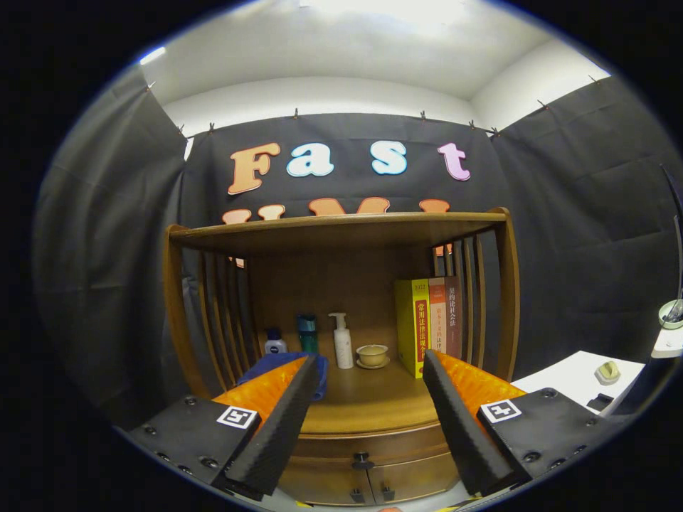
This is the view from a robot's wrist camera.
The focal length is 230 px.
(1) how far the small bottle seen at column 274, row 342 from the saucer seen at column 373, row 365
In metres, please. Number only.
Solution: 0.280
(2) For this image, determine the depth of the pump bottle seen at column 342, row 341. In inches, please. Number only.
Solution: 23.3
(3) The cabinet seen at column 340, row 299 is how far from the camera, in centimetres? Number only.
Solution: 65.1
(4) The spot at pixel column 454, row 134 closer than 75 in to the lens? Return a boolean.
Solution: true
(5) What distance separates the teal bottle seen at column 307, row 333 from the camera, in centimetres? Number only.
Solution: 59.3
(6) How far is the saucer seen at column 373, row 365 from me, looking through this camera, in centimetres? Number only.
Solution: 55.3
